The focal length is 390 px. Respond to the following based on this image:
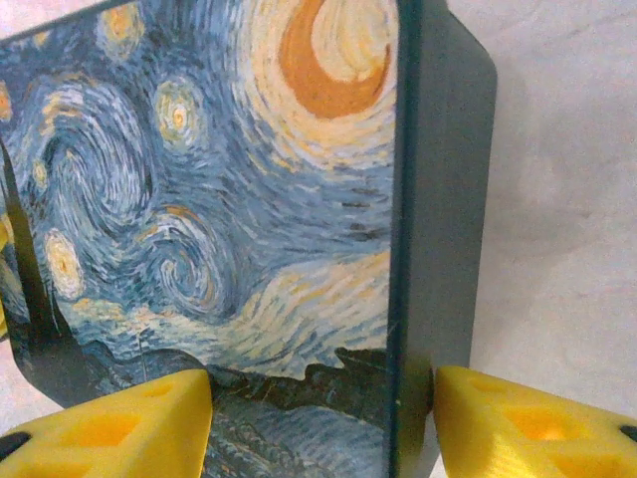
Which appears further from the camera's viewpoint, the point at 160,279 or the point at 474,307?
the point at 474,307

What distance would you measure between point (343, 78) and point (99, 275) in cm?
9.0

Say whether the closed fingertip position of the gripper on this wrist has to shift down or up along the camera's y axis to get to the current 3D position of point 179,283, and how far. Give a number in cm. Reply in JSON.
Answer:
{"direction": "up", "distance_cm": 2.5}

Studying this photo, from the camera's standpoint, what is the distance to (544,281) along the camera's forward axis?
116 mm

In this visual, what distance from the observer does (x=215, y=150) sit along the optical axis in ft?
0.244

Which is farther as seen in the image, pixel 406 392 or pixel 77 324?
pixel 77 324

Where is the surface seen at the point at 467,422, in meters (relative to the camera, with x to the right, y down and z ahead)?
(0.028, 0.034, 0.072)

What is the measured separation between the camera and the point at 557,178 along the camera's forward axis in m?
0.108

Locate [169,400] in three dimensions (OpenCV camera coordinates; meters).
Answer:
(-0.027, 0.030, 0.074)

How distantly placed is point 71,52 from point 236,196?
0.197ft

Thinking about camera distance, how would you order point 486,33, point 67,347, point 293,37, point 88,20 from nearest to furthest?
point 293,37 < point 88,20 < point 486,33 < point 67,347

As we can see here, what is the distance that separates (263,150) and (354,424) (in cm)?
5.2

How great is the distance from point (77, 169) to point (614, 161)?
14.1cm

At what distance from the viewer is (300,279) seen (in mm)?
70

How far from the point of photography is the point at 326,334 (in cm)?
6.9

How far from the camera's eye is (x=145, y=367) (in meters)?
0.107

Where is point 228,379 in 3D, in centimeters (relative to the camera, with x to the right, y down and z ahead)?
(-1.9, 3.0, 8.5)

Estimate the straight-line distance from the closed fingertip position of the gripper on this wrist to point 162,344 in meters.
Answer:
0.040

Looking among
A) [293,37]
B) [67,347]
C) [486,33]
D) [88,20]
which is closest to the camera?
[293,37]

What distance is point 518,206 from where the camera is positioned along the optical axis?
0.379 ft

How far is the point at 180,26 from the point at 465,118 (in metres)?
0.059

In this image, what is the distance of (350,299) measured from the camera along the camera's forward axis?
66mm

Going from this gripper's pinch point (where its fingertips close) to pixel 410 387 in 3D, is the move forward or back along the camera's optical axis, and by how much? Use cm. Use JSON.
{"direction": "back", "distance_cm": 2.2}

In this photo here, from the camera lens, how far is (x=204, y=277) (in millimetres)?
83

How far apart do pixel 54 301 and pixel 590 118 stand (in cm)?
17.2

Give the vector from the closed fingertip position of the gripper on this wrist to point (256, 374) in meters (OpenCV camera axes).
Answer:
(-0.013, -0.007, -0.013)

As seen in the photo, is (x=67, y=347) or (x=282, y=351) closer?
(x=282, y=351)
